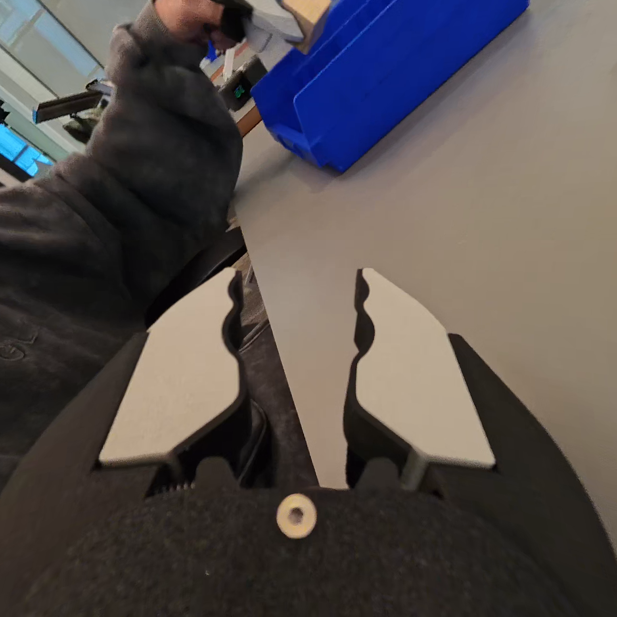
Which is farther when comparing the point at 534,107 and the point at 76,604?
the point at 534,107

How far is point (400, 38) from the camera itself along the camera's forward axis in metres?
0.307

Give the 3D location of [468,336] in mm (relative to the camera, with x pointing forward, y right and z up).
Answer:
(194, 95, -16)

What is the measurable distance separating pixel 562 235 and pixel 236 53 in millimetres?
1893

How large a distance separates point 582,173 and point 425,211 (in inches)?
3.92

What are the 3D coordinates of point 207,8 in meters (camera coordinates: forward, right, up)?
(0.331, -0.110, 0.328)

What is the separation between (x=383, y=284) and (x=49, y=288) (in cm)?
39.0

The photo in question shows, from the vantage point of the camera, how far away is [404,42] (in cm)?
31.1

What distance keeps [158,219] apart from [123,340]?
0.175 meters

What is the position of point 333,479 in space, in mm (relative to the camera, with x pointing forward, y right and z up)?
(195, 15, -101)

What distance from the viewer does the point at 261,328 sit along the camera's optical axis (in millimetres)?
418

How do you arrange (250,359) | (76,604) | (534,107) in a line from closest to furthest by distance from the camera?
1. (76,604)
2. (534,107)
3. (250,359)

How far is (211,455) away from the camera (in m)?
0.069

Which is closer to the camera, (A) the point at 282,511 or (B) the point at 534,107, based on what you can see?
(A) the point at 282,511

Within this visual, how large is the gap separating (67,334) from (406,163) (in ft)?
1.281

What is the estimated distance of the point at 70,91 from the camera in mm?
3923

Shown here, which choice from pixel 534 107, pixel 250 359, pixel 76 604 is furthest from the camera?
pixel 250 359

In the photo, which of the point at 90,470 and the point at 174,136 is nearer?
the point at 90,470

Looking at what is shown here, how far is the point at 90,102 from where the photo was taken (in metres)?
1.599

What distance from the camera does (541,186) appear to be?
21.8 cm

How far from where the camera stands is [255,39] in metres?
0.346

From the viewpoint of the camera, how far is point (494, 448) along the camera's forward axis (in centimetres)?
6.5

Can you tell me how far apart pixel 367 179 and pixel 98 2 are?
5242 mm
